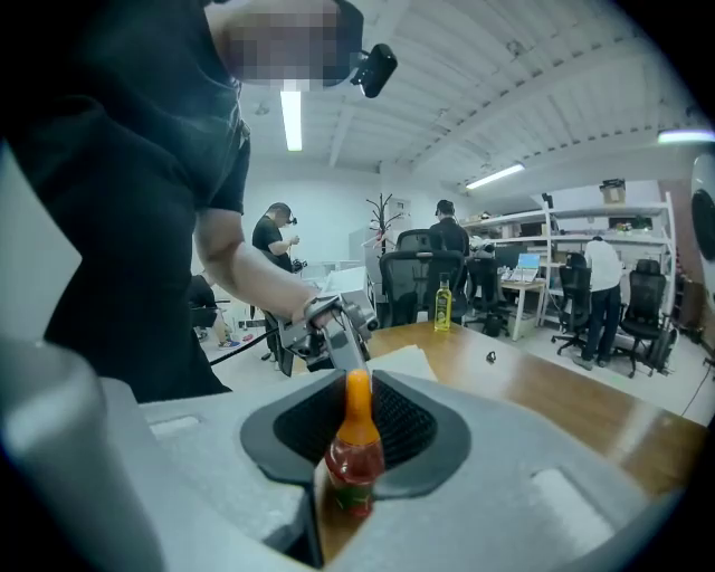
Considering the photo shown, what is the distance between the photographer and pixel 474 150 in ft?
6.33

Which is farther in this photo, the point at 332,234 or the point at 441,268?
the point at 332,234

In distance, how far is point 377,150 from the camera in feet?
7.14

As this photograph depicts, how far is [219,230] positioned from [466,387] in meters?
0.58

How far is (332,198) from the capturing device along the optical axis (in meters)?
2.79

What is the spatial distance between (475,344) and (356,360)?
546 millimetres

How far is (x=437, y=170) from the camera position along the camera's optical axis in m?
2.61

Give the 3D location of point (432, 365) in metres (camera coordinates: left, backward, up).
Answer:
(-0.206, -0.425, -0.221)

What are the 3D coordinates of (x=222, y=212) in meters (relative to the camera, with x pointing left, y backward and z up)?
(0.225, -0.222, 0.122)

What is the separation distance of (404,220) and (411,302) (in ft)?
8.28

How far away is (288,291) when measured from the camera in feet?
0.81

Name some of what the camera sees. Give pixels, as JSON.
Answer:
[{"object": "bottle", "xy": [355, 453]}]

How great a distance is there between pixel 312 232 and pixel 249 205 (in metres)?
1.18

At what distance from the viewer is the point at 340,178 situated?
285.2cm

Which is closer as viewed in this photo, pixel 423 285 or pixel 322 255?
pixel 423 285

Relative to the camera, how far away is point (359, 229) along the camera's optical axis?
114.64 inches

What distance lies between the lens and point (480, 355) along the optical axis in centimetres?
42.8

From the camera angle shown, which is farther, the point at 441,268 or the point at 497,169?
the point at 497,169
